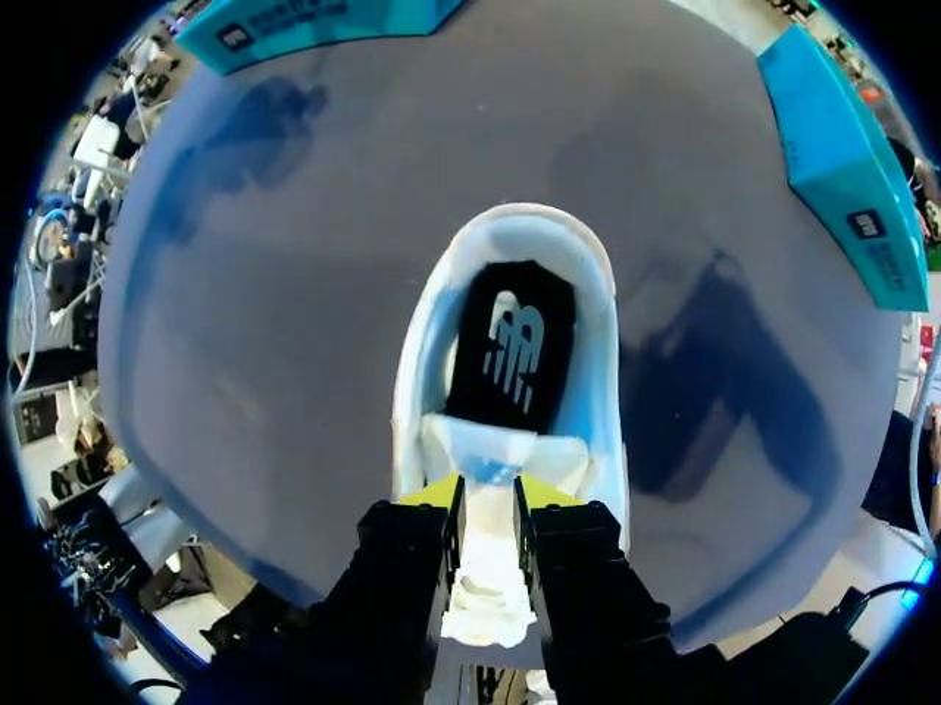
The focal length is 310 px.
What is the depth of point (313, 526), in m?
0.21
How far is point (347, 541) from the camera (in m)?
0.22
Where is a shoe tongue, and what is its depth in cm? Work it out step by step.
Location: (488, 454)
Edges: (422, 446), (588, 460)
Size in pixels = sqrt((588 - 422)**2 + (460 - 446)**2) = 167 px
True size ~ 6.3 cm
Depth = focal length * true size / size in pixels = 310 * 6.3 / 167 = 11.7 cm
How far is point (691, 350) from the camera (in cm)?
19.8
